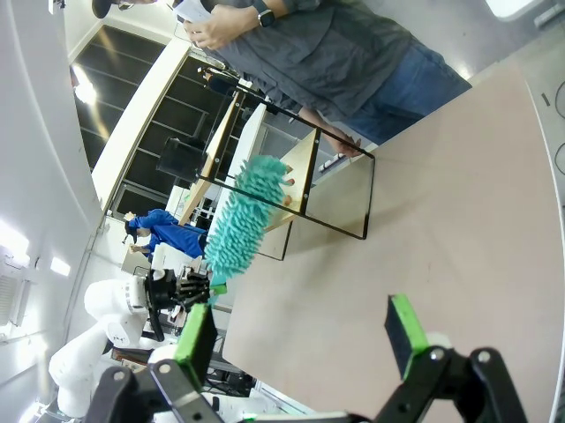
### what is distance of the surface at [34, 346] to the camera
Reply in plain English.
In this image, the depth of the surface at [34, 346] is roughly 120.8 inches.

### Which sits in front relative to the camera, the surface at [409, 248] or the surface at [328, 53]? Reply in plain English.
Of the surface at [409, 248] and the surface at [328, 53], nearest the camera position is the surface at [409, 248].

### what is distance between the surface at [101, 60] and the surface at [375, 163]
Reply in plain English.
The distance of the surface at [101, 60] from the surface at [375, 163] is about 235.0 inches.

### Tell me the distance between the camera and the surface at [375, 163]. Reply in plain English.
The surface at [375, 163] lies at roughly 27.4 inches from the camera.

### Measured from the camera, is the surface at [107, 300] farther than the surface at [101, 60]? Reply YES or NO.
NO.

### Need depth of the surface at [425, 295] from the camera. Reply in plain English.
In this image, the depth of the surface at [425, 295] is roughly 17.5 inches.

